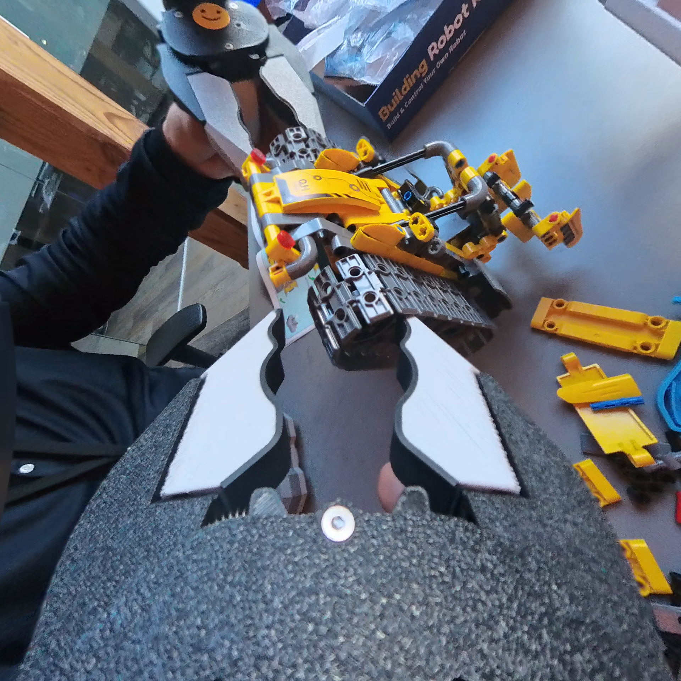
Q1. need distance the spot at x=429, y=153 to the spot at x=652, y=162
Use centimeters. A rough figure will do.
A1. About 16 cm, straight-line.

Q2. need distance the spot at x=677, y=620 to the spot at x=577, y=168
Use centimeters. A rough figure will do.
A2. About 28 cm, straight-line.

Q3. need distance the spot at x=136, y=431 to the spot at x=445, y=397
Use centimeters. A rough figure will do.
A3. About 48 cm, straight-line.

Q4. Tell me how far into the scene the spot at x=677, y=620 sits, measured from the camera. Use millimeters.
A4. Its depth is about 140 mm.

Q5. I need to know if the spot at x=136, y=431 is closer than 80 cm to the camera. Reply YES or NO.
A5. YES

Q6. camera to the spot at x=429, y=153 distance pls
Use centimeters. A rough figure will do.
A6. It's 18 cm away.

